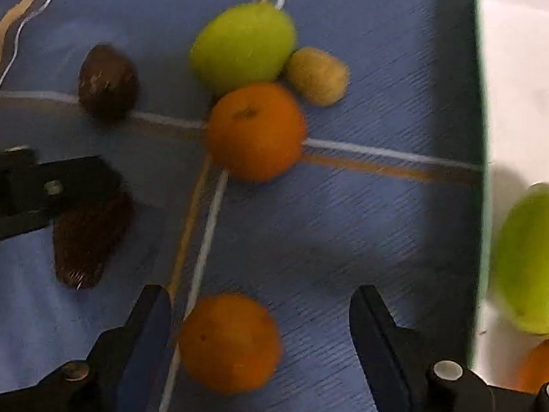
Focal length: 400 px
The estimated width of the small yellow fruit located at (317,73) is 27 mm.
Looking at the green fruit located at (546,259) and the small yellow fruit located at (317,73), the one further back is the small yellow fruit.
